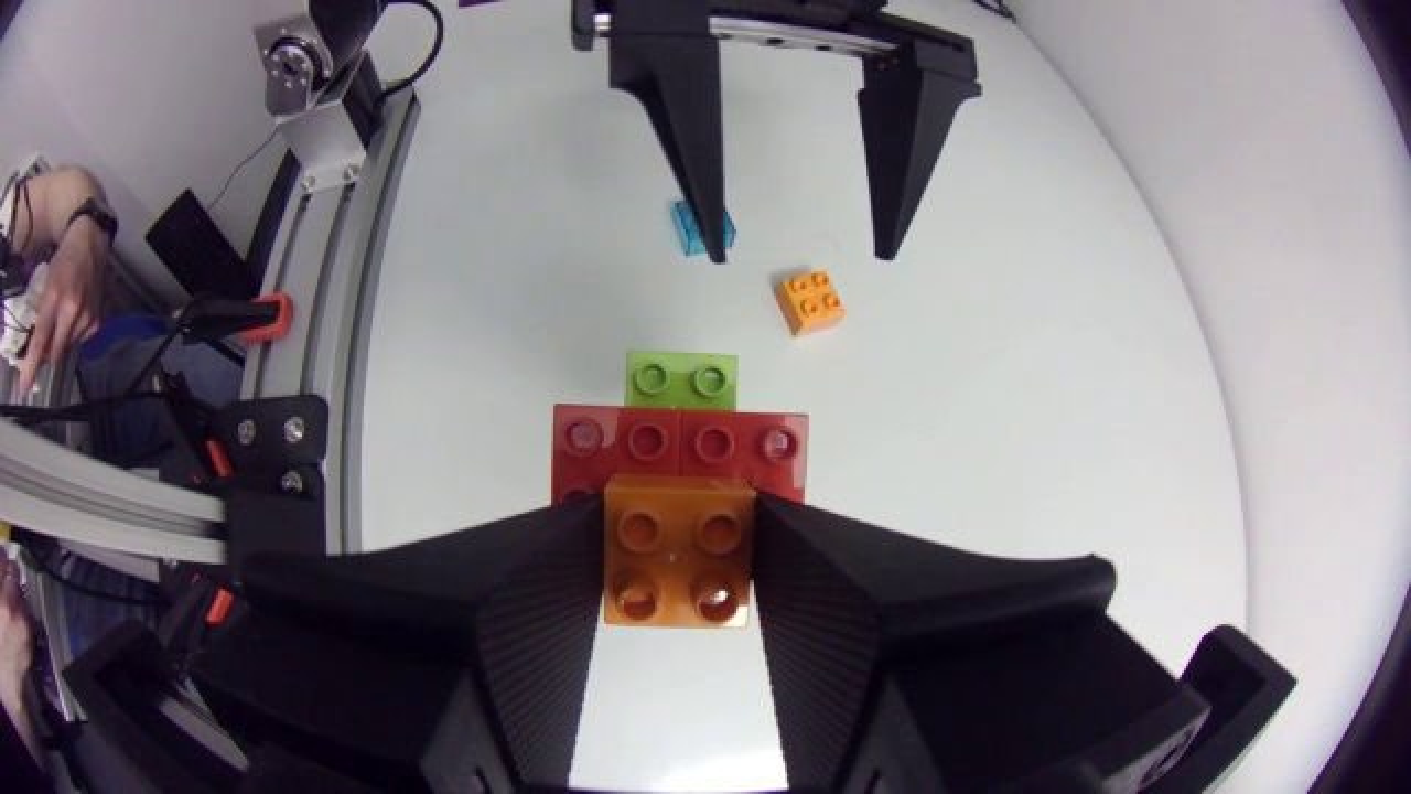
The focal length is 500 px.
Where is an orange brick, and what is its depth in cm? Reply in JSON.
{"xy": [680, 565], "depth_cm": 10.1}
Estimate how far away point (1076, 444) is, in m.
0.300
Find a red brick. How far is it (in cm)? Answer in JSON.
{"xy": [669, 448], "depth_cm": 12.2}
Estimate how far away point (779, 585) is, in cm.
8.0
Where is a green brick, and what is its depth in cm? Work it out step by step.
Pixel: (680, 378)
Edge pixels: (627, 377), (735, 383)
Apparent size = sqrt((735 - 627)**2 + (383 - 377)**2) = 108 px
Physical size ~ 3.1 cm
Distance = focal length * physical size / apparent size = 500 * 3.1 / 108 = 14.4 cm
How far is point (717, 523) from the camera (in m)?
0.102
